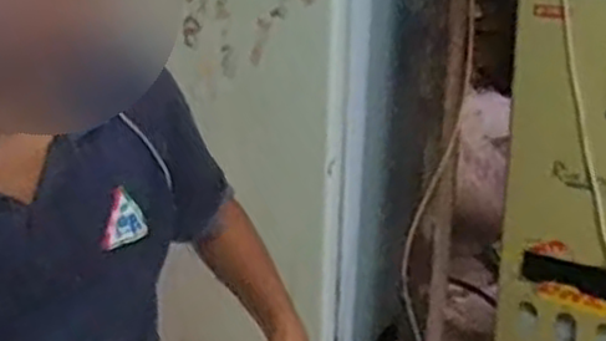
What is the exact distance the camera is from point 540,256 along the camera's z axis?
1.54 metres

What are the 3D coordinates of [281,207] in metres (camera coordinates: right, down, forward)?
(-0.037, 0.066, 1.571)

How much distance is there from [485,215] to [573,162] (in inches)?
33.26

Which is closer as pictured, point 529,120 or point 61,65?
point 61,65

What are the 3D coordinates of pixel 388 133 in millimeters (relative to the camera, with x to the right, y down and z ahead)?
(150, -64, 1520)

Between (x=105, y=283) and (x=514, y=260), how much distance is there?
85.1 cm

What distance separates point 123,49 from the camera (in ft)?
3.00

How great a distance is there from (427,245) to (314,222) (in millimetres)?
209

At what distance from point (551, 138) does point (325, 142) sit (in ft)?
1.26

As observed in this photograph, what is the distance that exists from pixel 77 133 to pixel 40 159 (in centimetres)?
4.5

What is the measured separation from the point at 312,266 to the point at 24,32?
0.86 metres

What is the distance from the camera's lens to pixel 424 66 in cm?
149.3

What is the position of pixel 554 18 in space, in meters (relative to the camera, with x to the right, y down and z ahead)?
(0.406, -0.246, 1.400)

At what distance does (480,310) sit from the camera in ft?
6.74

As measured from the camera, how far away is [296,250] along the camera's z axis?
1586 mm

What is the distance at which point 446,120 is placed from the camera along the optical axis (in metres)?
1.52

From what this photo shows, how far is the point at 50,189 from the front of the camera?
90.3 centimetres

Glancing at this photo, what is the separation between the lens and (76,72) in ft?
2.93

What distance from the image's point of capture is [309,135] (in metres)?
1.49

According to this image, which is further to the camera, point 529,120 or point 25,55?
point 529,120
